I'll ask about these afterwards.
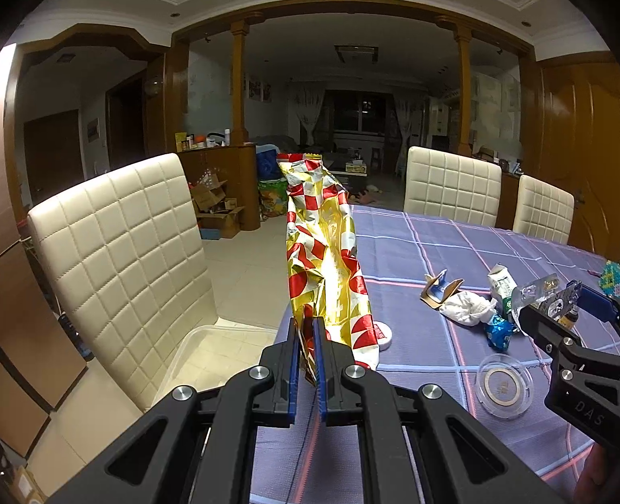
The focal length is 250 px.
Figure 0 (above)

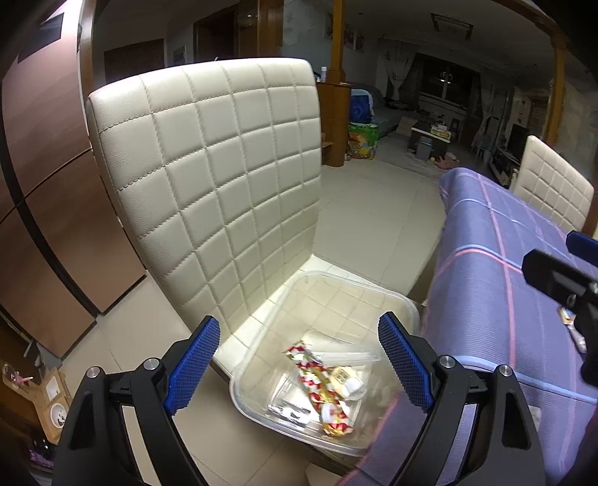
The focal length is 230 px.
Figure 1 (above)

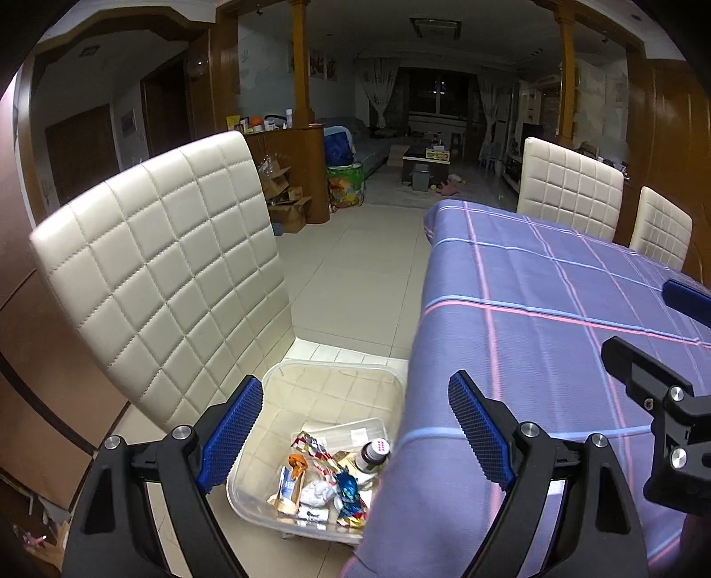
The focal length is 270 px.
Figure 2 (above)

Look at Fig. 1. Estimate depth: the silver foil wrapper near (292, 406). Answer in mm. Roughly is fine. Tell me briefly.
About 345 mm.

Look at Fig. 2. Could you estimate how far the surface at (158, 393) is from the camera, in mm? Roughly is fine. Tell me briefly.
Estimated at 288 mm.

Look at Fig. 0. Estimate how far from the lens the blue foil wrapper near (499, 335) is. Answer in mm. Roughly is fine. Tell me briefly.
That's 235 mm.

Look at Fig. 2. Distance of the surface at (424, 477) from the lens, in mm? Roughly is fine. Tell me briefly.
166 mm or so.

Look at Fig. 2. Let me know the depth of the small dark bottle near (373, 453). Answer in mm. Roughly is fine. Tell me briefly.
381 mm, roughly.

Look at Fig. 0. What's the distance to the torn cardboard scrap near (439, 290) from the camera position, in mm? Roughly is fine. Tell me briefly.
Depth: 343 mm.

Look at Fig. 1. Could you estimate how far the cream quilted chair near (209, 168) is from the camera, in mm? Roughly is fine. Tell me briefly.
That's 275 mm.

